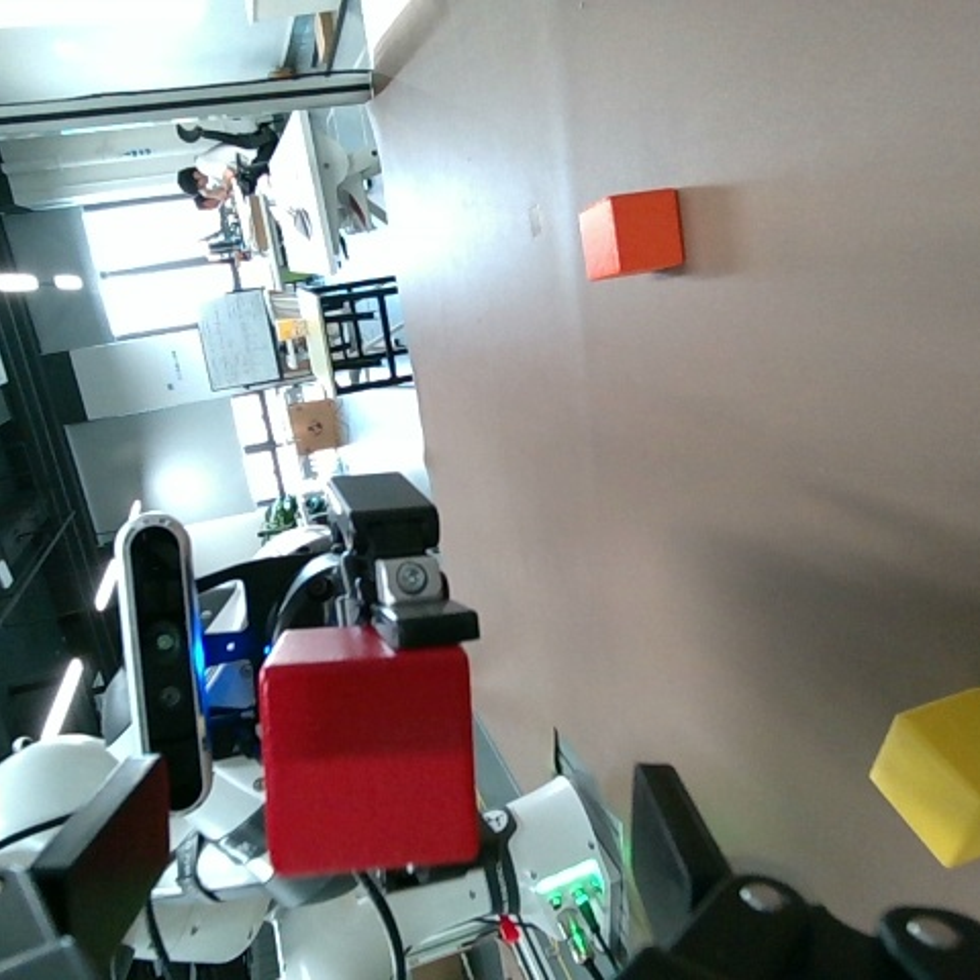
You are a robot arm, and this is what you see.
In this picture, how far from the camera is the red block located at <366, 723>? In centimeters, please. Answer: 19.8
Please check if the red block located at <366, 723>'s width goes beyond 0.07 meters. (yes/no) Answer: no
